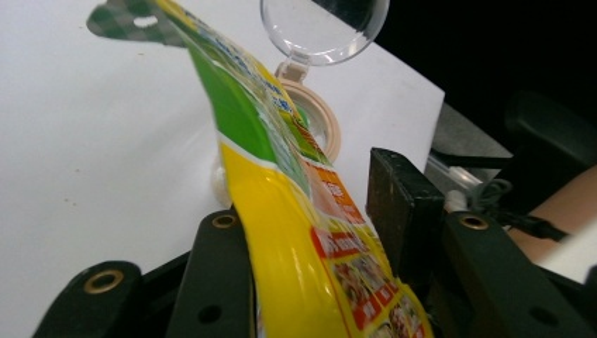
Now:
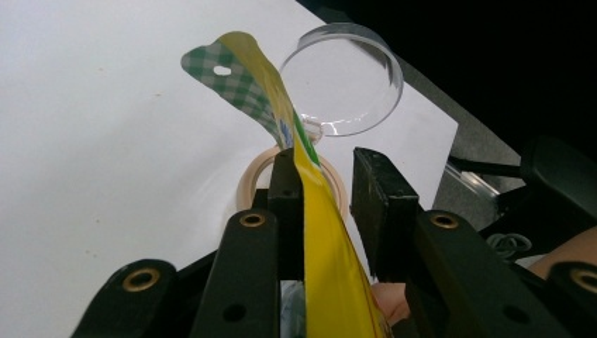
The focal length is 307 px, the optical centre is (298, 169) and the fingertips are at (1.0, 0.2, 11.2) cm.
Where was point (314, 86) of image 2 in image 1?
[301, 12]
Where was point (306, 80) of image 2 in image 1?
[291, 5]
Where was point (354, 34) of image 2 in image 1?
out of view
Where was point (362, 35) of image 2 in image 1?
out of view
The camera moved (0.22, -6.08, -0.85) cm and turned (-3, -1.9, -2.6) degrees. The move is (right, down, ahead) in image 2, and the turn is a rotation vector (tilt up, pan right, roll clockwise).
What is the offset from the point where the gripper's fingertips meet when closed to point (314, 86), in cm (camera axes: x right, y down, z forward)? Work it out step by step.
In image 1: (301, 12)
Lens distortion: small
With the camera's turn undone = (301, 12) rotated by (3, 1.9, 2.6) degrees = (319, -9)
Shift in y = -9 - 86 = -95 px
Pixels from centre = -9 - 169 = -178 px
Depth = (focal length · move down - pixels from centre · move ahead) / shift = (307 · (-6.08) - (-178) · (-0.85)) / (-95) = (-1866.56 - 151.3) / (-95) = -2017.86 / (-95) = 21.2 cm
Right of the camera = (x - centre x) · depth / focal length = (314 - 298) · 21.2 / 307 = 1.1 cm
Down from the camera = (y - centre y) · depth / focal length = (86 - 169) · 21.2 / 307 = -5.7 cm
Offset = (right, down, depth) - fingertips = (1.1, -5.7, 21.2) - (1.0, 0.2, 11.2) = (0.1, -5.9, 10.0) cm
If I closed now, would that point be between the fingertips? no
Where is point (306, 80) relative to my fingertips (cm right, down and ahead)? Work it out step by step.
In image 1: (291, 5)
Lens distortion: small
With the camera's turn undone = (291, 5) rotated by (3, 1.9, 2.6) degrees = (309, -16)
Shift in y = -16 - 80 = -96 px
Pixels from centre = -16 - 169 = -185 px
Depth = (focal length · move down - pixels from centre · move ahead) / shift = (307 · (-6.08) - (-185) · (-0.85)) / (-96) = (-1866.56 - 157.25) / (-96) = -2023.81 / (-96) = 21.1 cm
Right of the camera = (x - centre x) · depth / focal length = (306 - 298) · 21.1 / 307 = 0.5 cm
Down from the camera = (y - centre y) · depth / focal length = (80 - 169) · 21.1 / 307 = -6.1 cm
Offset = (right, down, depth) - fingertips = (0.5, -6.1, 21.1) - (1.0, 0.2, 11.2) = (-0.5, -6.3, 9.9) cm
If I closed now, would that point be between the fingertips? no
